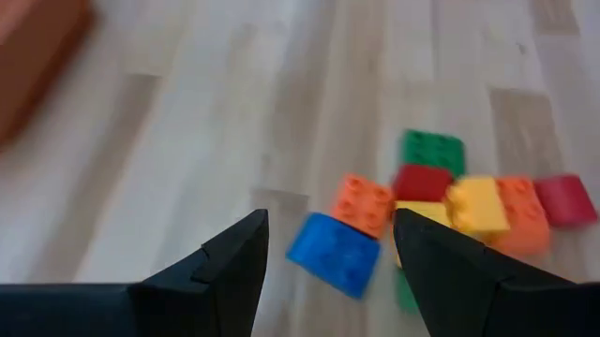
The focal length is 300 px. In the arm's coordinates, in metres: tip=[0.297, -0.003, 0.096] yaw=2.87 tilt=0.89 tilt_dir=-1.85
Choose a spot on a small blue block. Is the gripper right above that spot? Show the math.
Small blue block: pixel (336, 253)
Where the gripper would land: (321, 269)
Error right in the picture ≈ 0.008 m
Error up in the picture ≈ 0.008 m
Picture right, in the arm's axes = (cos(yaw), sin(yaw)) = (cos(2.87), sin(2.87)) = (-0.963, 0.268)
Picture up, in the arm's axes = (-sin(yaw), cos(yaw)) = (-0.268, -0.963)
Move = error right × picture right + error up × picture up = 0.008 × (-0.963, 0.268) + 0.008 × (-0.268, -0.963) = (-0.010, -0.006) m
New position = tip + move = (0.297, -0.003) + (-0.010, -0.006) = (0.287, -0.009) m
Length of the move = √((-0.010)² + (-0.006)²) = 0.012 m
Lined up (within 0.02 m)? 0.012 < 0.02, so yes
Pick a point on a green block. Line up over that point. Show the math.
Green block: pixel (432, 149)
Where the gripper would land: (321, 269)
Error right in the picture ≈ 0.076 m
Error up in the picture ≈ 0.075 m
Picture right, in the arm's axes = (cos(yaw), sin(yaw)) = (cos(2.87), sin(2.87)) = (-0.963, 0.268)
Picture up, in the arm's axes = (-sin(yaw), cos(yaw)) = (-0.268, -0.963)
Move = error right × picture right + error up × picture up = 0.076 × (-0.963, 0.268) + 0.075 × (-0.268, -0.963) = (-0.093, -0.052) m
New position = tip + move = (0.297, -0.003) + (-0.093, -0.052) = (0.204, -0.055) m
Length of the move = √((-0.093)² + (-0.052)²) = 0.107 m
Already lined up (within 0.02 m)? 0.107 ≥ 0.02, so no
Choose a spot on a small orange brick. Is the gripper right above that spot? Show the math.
Small orange brick: pixel (361, 210)
Where the gripper would land: (321, 269)
Error right in the picture ≈ 0.026 m
Error up in the picture ≈ 0.035 m
Picture right, in the arm's axes = (cos(yaw), sin(yaw)) = (cos(2.87), sin(2.87)) = (-0.963, 0.268)
Picture up, in the arm's axes = (-sin(yaw), cos(yaw)) = (-0.268, -0.963)
Move = error right × picture right + error up × picture up = 0.026 × (-0.963, 0.268) + 0.035 × (-0.268, -0.963) = (-0.034, -0.027) m
New position = tip + move = (0.297, -0.003) + (-0.034, -0.027) = (0.263, -0.030) m
Length of the move = √((-0.034)² + (-0.027)²) = 0.043 m
Lined up (within 0.02 m)? 0.043 ≥ 0.02, so no
